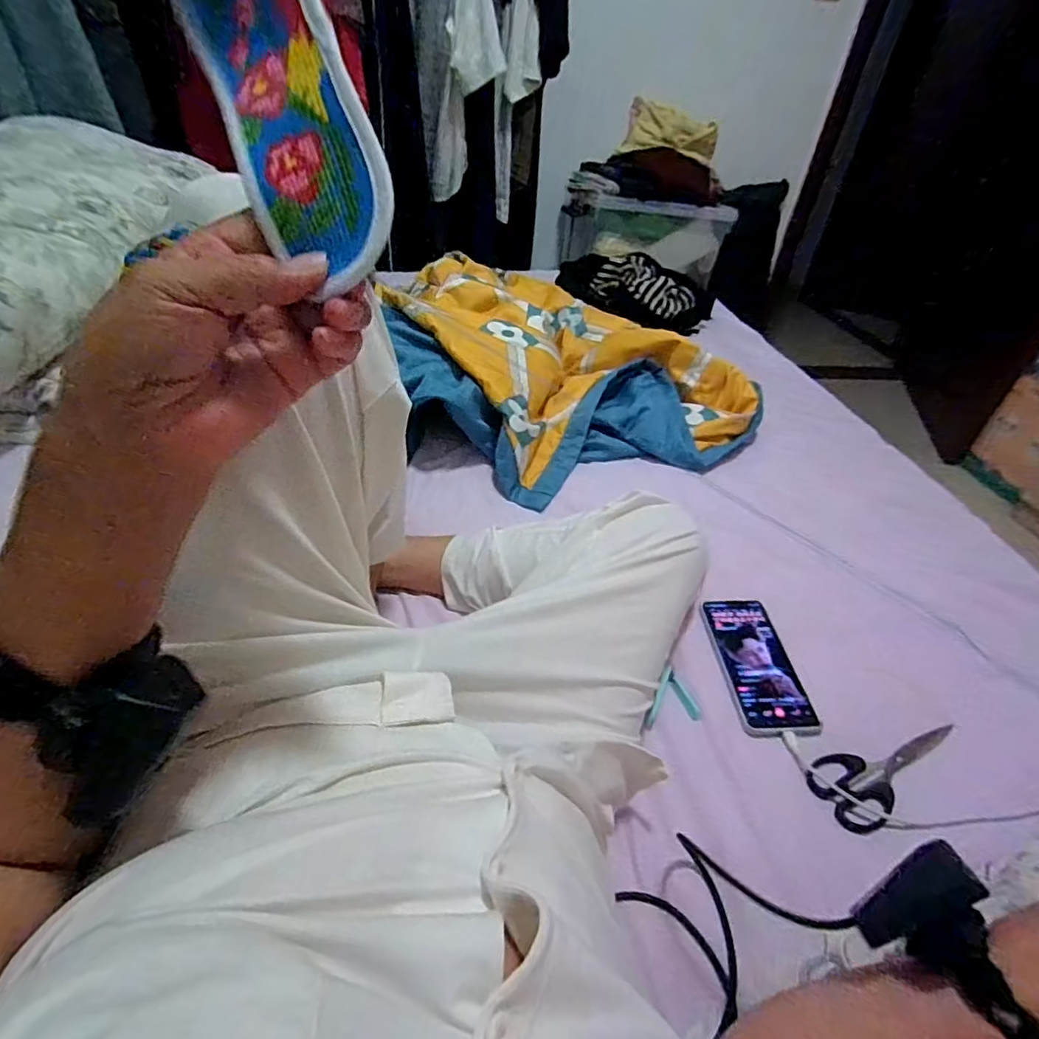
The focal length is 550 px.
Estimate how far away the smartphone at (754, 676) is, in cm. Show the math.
Edge pixels: (721, 600), (783, 733)
True size parallel to the image plane ≈ 15.8 cm
Size in pixels = √((783 − 721)² + (733 − 600)²) = 147 px
Depth = focal length × true size / size in pixels = 550 × 15.8 / 147 = 59.1 cm
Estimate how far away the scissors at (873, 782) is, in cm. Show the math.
Edge pixels: (784, 739), (953, 728)
True size parallel to the image plane ≈ 15.9 cm
Size in pixels = √((953 − 784)² + (739 − 728)²) = 169 px
Depth = focal length × true size / size in pixels = 550 × 15.9 / 169 = 51.7 cm
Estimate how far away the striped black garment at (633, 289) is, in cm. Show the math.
Edge pixels: (564, 261), (710, 318)
True size parallel to the image plane ≈ 37.9 cm
Size in pixels = √((710 − 564)² + (318 − 261)²) = 157 px
Depth = focal length × true size / size in pixels = 550 × 37.9 / 157 = 132.8 cm
